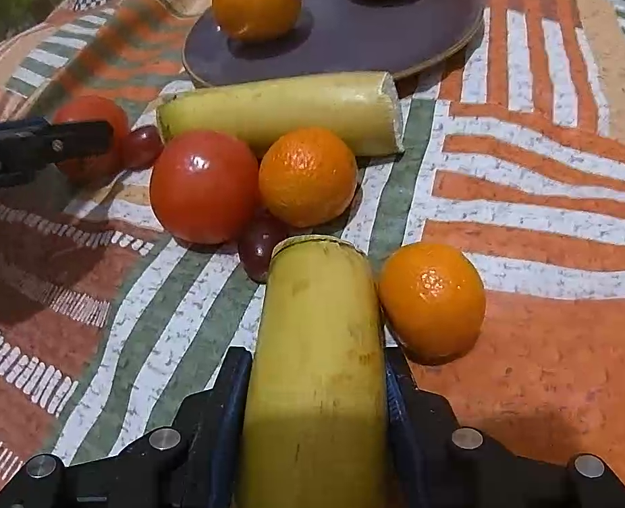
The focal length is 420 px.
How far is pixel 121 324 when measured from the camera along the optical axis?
14.6cm

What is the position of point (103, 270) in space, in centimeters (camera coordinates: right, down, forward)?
(-9.3, 0.7, 16.9)

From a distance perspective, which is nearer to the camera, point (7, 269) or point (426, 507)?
point (426, 507)

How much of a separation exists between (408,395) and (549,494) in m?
0.041

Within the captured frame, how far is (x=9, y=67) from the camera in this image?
0.294 metres

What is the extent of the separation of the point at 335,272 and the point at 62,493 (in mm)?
84

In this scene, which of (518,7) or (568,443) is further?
(518,7)

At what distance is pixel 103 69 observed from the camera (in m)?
0.280

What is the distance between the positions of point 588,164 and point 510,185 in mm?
48

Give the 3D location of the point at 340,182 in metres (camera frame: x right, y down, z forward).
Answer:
(0.010, -0.025, 0.143)

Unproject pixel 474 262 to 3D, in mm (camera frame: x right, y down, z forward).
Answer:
(55, 3, 135)

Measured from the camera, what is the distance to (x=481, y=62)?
0.192 meters

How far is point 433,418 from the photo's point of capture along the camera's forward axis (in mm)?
83

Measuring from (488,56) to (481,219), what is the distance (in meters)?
0.113

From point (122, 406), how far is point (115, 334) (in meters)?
0.030

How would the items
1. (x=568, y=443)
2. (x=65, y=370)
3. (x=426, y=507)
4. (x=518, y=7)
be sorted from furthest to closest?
(x=518, y=7) > (x=65, y=370) > (x=568, y=443) > (x=426, y=507)

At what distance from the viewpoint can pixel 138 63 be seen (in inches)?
11.11

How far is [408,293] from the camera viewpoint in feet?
0.369

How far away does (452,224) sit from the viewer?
0.476 ft

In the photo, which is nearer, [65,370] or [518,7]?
[65,370]

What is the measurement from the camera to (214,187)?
0.476ft

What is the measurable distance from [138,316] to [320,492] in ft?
0.337

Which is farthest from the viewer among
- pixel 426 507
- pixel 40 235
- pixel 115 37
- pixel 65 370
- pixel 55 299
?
pixel 115 37
